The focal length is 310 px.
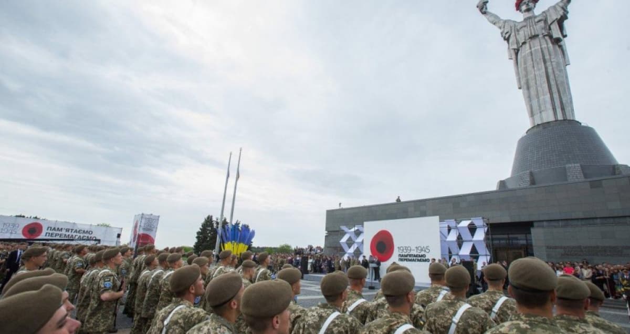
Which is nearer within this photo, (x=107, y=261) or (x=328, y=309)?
(x=328, y=309)

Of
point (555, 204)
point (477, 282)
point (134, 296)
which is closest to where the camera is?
point (134, 296)

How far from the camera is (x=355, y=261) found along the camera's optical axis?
2000 cm

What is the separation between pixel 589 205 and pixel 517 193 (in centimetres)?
410

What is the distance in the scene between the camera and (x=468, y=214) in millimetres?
24875

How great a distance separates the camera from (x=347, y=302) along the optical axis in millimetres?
4023

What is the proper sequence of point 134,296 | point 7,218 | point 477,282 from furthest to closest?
1. point 7,218
2. point 477,282
3. point 134,296

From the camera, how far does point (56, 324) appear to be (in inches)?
63.3

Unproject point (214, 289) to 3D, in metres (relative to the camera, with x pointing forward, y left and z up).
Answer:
(2.56, 0.84, -1.03)

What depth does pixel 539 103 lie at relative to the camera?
24.9 m

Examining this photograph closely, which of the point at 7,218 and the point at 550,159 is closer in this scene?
the point at 550,159

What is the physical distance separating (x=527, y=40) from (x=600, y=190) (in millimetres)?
13984

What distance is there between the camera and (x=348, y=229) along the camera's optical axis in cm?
2259

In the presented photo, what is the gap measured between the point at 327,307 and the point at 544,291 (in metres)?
1.91

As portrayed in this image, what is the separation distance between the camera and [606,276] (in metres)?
13.8

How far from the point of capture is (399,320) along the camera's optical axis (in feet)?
8.76

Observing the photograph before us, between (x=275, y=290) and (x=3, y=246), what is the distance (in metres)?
24.8

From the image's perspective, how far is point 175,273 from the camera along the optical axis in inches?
132

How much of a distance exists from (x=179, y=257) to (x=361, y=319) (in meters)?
3.95

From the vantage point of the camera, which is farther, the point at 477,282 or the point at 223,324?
the point at 477,282

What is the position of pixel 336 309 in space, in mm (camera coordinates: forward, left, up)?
(3211, -229, -1491)

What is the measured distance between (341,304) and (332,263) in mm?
22282

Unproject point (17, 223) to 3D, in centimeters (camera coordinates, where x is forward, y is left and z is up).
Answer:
(2794, 2721, -514)
